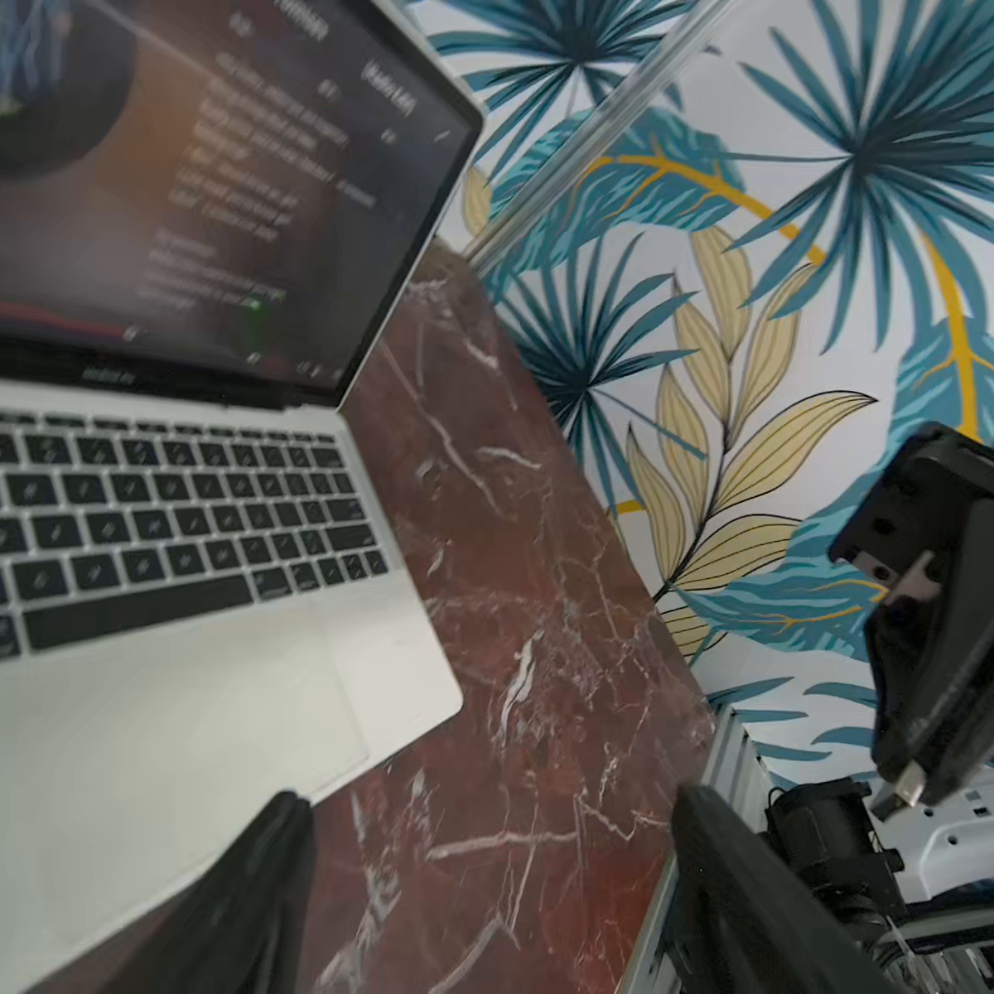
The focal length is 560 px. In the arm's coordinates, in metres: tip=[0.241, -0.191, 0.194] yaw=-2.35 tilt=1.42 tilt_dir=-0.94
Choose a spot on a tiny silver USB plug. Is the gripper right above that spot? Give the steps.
Tiny silver USB plug: at (900, 786)
Spot straight below the gripper: (72, 990)
Offset right in the picture ≈ 0.103 m
Offset up in the picture ≈ 0.023 m
Picture right, in the arm's axes = (cos(yaw), sin(yaw)) = (cos(-2.35), sin(-2.35)) = (-0.703, -0.711)
Picture up, in the arm's axes = (-sin(yaw), cos(yaw)) = (0.711, -0.703)
Move = offset right × picture right + offset up × picture up = 0.103 × (-0.703, -0.711) + 0.023 × (0.711, -0.703) = (-0.056, -0.089) m
Target = tip + move = (0.241, -0.191) + (-0.056, -0.089) = (0.185, -0.280) m
Distance to move = √((-0.056)² + (-0.089)²) = 0.105 m
Lined up (within 0.02 m)? 0.105 ≥ 0.02, so no
